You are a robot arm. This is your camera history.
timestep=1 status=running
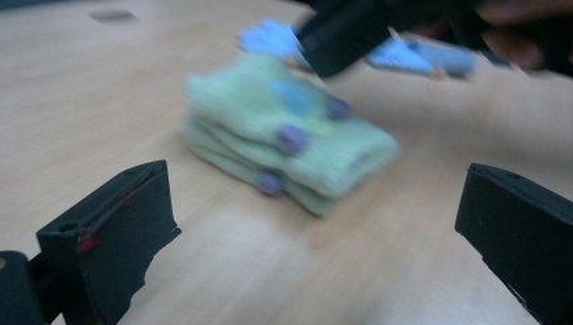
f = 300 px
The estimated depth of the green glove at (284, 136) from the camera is 14.9 cm.
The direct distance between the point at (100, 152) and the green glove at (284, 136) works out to 12.1 cm.
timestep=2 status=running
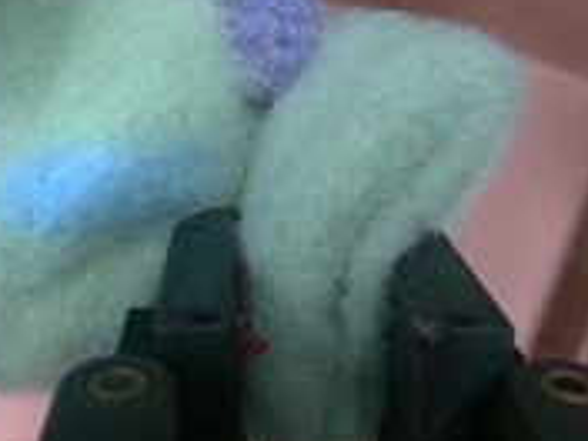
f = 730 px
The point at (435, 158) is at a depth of 9.0 cm.
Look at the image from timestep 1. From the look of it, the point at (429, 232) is 15.7 cm from the camera.
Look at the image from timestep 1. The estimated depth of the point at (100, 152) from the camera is 18.5 cm.
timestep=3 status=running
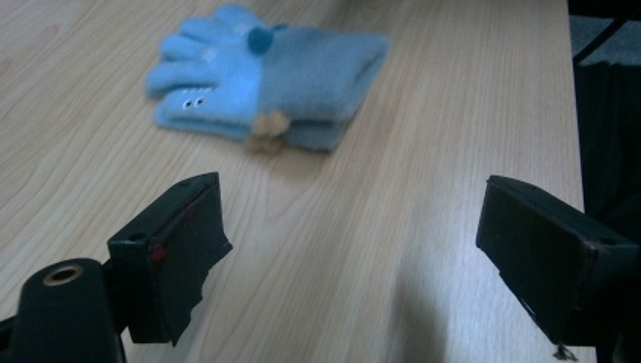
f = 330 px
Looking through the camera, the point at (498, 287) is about 12.3 cm away.
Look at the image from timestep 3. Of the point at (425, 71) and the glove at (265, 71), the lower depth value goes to the glove at (265, 71).
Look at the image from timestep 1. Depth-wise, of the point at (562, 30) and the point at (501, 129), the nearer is the point at (562, 30).
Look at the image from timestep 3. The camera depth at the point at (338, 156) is 16.2 cm.
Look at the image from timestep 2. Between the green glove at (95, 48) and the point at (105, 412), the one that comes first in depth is the point at (105, 412).
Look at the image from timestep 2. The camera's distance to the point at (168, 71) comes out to 8.7 cm.
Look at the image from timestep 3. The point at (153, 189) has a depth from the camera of 15.8 cm.
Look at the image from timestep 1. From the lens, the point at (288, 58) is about 29.8 cm away.
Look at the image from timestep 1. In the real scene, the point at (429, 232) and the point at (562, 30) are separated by 11.8 cm, point to point.
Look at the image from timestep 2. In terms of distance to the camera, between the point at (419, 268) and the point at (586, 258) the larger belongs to the point at (586, 258).
